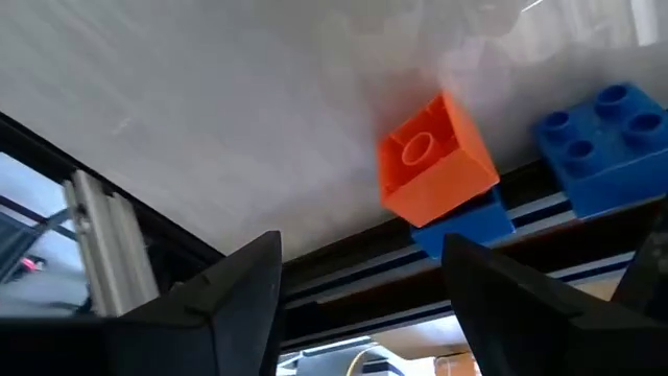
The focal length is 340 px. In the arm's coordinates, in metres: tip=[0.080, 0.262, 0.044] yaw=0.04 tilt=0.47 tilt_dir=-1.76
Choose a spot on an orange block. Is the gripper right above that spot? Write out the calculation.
Orange block: pixel (436, 166)
Where the gripper would land: (373, 153)
Gap right in the picture ~ 0.020 m
Gap up in the picture ~ 0.019 m (measured parallel to the ground, though from here the point appears below the landing spot)
Picture right, in the arm's axes = (cos(yaw), sin(yaw)) = (cos(0.04), sin(0.04)) = (0.999, 0.040)
Picture up, in the arm's axes = (-sin(yaw), cos(yaw)) = (-0.040, 0.999)
Move = gap right * picture right + gap up * picture up = 0.020 * (0.999, 0.040) + 0.019 * (-0.040, 0.999) = (0.019, 0.020) m
New position = tip + move = (0.080, 0.262) + (0.019, 0.020) = (0.099, 0.282) m
Length of the move = sqrt(0.019**2 + 0.020**2) = 0.028 m
Lined up (within 0.02 m)? 0.028 >= 0.02, so no
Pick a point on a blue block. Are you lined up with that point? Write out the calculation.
Blue block: pixel (601, 139)
Where the gripper would land: (373, 153)
Gap right in the picture ~ 0.073 m
Gap up in the picture ~ 0.023 m
Picture right, in the arm's axes = (cos(yaw), sin(yaw)) = (cos(0.04), sin(0.04)) = (0.999, 0.040)
Picture up, in the arm's axes = (-sin(yaw), cos(yaw)) = (-0.040, 0.999)
Move = gap right * picture right + gap up * picture up = 0.073 * (0.999, 0.040) + 0.023 * (-0.040, 0.999) = (0.072, 0.026) m
New position = tip + move = (0.080, 0.262) + (0.072, 0.026) = (0.152, 0.288) m
Length of the move = sqrt(0.072**2 + 0.026**2) = 0.077 m
Lined up (within 0.02 m)? 0.077 >= 0.02, so no
